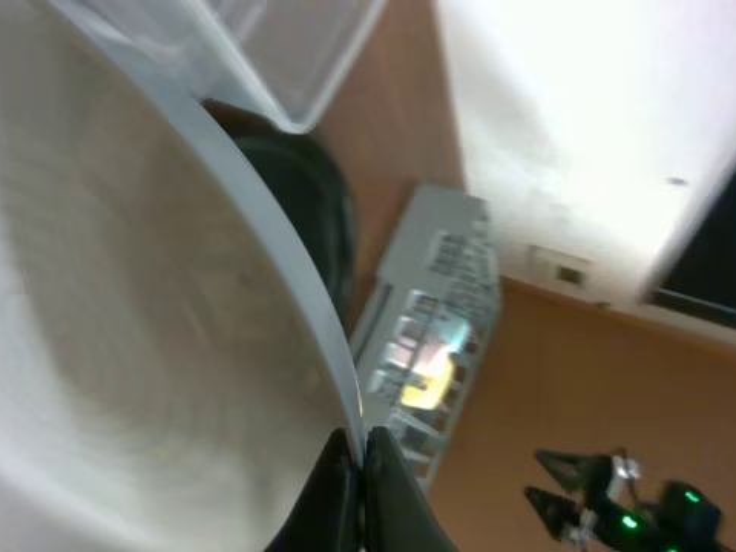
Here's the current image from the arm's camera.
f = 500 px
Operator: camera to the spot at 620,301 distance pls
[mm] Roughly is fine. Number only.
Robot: 1089
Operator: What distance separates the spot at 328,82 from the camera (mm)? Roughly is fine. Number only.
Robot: 282
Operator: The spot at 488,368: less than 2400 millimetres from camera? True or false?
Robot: True.
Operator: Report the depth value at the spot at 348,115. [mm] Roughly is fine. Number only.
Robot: 510
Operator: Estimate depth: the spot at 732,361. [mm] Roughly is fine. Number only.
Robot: 1012
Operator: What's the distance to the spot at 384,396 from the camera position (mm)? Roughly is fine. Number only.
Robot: 651
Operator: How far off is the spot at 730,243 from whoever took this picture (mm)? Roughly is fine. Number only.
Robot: 753
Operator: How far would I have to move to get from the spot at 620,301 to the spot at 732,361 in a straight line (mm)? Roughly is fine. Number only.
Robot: 240
